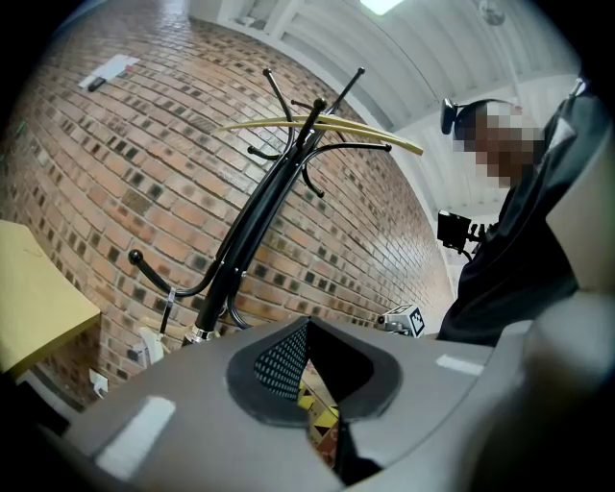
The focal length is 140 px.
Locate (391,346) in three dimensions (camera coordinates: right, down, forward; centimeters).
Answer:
(4.5, 5.3, 6.1)

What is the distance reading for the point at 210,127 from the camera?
0.395m

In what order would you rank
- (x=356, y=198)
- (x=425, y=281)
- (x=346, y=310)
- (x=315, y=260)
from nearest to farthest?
(x=315, y=260) → (x=346, y=310) → (x=356, y=198) → (x=425, y=281)

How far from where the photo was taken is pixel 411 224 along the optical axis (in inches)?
46.72

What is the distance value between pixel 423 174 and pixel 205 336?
2.328 meters

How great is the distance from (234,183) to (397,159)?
146.2cm

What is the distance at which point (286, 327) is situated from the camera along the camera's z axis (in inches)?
3.63

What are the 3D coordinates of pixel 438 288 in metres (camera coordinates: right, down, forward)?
(2.152, 0.702, 1.841)

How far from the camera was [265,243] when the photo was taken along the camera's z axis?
0.505 meters

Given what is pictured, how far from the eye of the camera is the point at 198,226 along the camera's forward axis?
1.286 feet

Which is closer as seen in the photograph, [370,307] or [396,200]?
[370,307]

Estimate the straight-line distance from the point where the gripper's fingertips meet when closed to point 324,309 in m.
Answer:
0.570

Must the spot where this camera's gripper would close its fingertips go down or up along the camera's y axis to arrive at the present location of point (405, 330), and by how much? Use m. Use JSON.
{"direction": "down", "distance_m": 0.119}

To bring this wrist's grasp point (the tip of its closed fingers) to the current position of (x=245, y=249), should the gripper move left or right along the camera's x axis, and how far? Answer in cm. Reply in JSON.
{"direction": "left", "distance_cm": 10.7}

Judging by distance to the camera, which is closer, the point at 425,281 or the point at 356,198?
the point at 356,198

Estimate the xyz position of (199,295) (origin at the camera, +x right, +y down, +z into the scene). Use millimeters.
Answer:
(-338, 157, 384)

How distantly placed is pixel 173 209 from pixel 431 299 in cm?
266.4

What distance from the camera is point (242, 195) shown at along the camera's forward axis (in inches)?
18.32

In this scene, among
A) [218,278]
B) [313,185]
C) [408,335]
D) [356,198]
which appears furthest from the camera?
[356,198]

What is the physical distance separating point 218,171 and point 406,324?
0.682 metres

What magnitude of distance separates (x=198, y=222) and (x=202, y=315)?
328 millimetres

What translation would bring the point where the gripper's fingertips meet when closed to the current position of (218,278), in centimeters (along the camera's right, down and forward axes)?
(-14.6, -0.3, 9.4)

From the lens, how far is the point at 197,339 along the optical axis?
17.0cm

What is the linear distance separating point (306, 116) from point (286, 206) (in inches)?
12.68

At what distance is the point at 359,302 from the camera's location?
75.2cm

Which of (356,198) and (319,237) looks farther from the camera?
(356,198)

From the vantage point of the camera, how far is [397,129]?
3.496 feet
